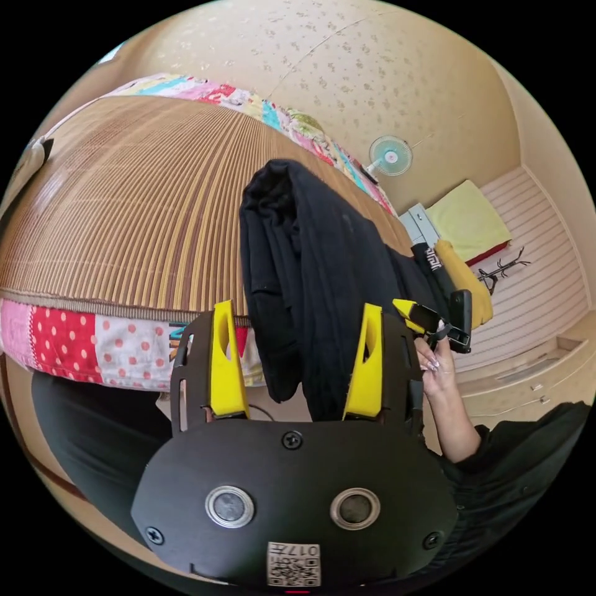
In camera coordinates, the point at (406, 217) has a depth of 2.6 meters.
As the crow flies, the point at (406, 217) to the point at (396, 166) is 1.4 meters.
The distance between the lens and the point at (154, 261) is 0.2 meters.
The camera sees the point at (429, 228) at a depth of 2.3 meters.
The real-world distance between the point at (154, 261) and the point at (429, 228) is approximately 3.4 meters.
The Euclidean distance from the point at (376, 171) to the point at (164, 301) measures 2.5 meters.
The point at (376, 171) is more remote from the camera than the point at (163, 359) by 1.5 meters.
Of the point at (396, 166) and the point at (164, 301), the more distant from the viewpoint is the point at (396, 166).
